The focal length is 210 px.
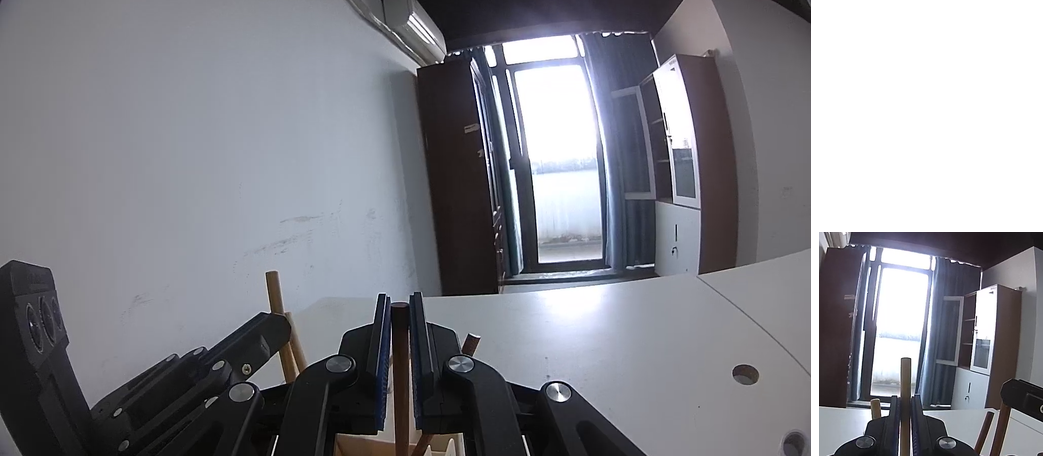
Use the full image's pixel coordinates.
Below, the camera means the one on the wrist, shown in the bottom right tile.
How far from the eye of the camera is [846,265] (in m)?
1.898

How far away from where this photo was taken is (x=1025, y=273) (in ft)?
7.480

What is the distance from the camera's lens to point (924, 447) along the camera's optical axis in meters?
0.076

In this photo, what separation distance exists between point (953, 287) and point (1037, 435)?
2782 mm

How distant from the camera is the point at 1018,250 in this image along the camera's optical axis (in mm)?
2399

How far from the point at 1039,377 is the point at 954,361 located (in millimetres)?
1259

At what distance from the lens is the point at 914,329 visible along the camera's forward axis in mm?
3256

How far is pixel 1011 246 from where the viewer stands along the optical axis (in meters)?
2.530

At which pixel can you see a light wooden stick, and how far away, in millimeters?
(906, 378), 125 millimeters

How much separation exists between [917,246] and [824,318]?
1.735 meters

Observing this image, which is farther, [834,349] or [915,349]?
[915,349]

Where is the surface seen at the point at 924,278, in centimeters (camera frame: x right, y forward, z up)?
(-8.6, 326.3, 103.9)

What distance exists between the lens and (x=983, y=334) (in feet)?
7.978

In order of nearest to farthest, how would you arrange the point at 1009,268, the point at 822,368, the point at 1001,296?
1. the point at 822,368
2. the point at 1001,296
3. the point at 1009,268

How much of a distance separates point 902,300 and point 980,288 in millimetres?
1261

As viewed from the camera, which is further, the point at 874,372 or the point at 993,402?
the point at 874,372

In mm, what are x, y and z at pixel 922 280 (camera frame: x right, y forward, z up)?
(-124, 3250, 1006)

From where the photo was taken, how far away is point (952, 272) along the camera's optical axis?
317.4cm
